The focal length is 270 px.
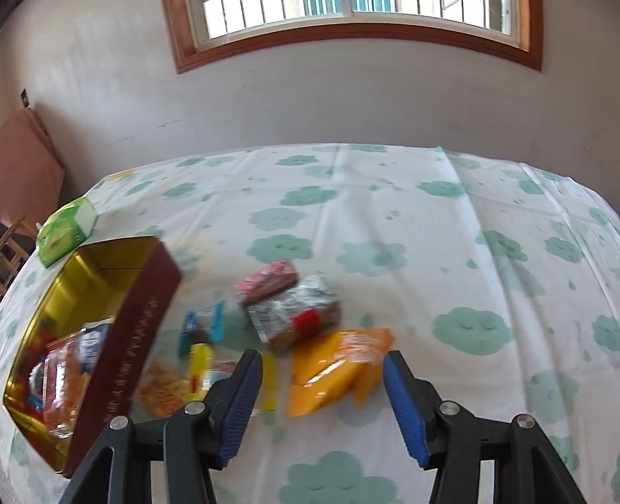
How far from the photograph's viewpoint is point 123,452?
4.4cm

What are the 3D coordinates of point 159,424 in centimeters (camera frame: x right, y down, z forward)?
(-4.9, 5.3, 6.4)

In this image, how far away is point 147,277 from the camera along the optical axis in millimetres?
207

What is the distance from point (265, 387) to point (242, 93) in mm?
1179

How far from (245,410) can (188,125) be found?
4.601 feet

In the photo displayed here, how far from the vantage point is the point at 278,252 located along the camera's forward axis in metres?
0.27

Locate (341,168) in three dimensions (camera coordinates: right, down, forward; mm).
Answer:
(45, -122, 383)

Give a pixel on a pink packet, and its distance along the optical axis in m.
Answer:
(269, 279), 0.201 m

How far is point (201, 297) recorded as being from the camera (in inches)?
9.43

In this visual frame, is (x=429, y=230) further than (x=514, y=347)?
Yes

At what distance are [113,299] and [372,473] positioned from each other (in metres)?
0.31

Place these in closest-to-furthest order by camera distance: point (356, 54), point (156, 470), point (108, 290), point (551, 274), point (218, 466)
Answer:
point (218, 466) → point (156, 470) → point (551, 274) → point (108, 290) → point (356, 54)

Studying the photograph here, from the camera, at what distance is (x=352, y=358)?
0.458 feet

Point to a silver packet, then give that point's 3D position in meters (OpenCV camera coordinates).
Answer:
[295, 313], at (-0.010, 0.041, 0.182)

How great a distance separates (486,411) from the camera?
5.15 inches

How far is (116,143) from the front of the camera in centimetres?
128.3

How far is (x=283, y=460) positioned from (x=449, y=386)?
0.396ft

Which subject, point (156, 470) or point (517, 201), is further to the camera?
point (517, 201)

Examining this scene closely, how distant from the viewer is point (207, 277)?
25.7cm

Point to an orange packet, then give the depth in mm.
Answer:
(340,370), 139 mm
